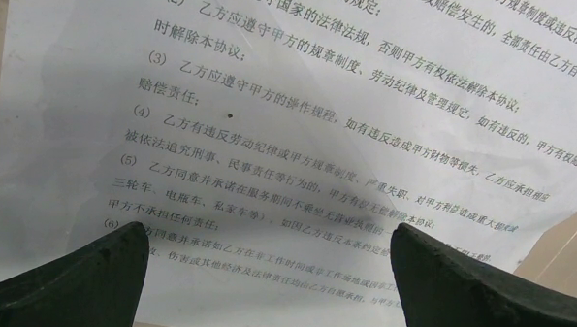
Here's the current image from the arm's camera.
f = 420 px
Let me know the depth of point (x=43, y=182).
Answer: 131mm.
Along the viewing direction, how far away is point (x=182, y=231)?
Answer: 150mm.
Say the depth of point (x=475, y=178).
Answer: 160mm.
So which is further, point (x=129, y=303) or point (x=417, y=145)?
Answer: Point (x=417, y=145).
